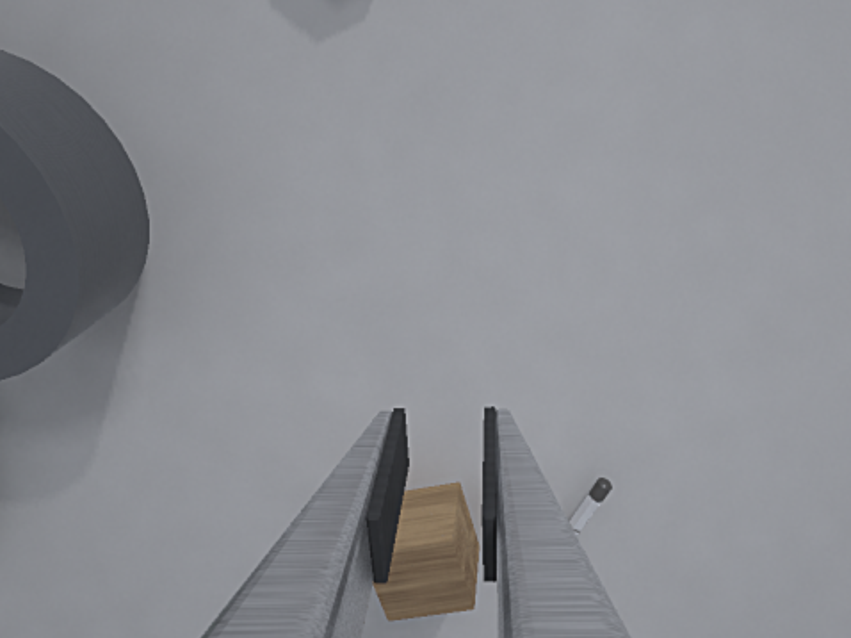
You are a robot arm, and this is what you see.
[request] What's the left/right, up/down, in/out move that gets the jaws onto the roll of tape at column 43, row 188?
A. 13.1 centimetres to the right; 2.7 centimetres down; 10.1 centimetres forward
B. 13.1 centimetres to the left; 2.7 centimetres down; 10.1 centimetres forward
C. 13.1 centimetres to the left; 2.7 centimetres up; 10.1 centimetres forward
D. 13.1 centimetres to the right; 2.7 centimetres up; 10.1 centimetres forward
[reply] C
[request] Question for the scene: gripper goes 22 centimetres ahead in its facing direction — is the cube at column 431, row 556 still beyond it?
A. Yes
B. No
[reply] B
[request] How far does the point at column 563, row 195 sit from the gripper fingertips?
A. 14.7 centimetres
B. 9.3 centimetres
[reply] A
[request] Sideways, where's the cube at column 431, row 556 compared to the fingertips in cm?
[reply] 1.7 centimetres to the left
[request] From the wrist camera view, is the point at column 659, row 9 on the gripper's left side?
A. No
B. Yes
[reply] A
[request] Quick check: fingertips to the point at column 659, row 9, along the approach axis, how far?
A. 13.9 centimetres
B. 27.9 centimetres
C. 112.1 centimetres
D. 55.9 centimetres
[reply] A
